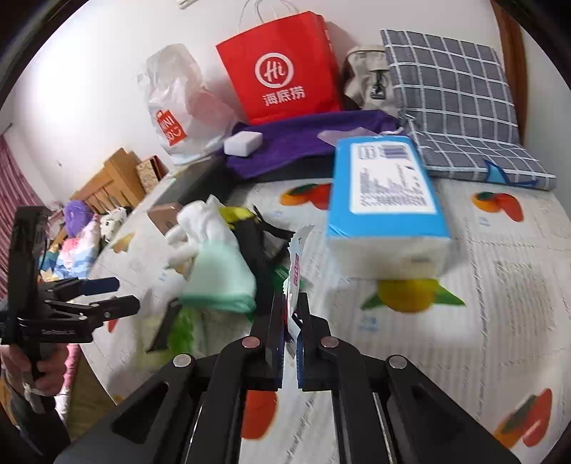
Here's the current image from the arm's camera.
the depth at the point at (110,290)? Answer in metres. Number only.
0.202
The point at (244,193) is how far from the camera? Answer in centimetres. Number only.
32.8
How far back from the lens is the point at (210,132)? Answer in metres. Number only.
0.464
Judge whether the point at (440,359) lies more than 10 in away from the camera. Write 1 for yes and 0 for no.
0
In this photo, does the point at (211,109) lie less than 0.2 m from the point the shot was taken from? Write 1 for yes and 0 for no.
0
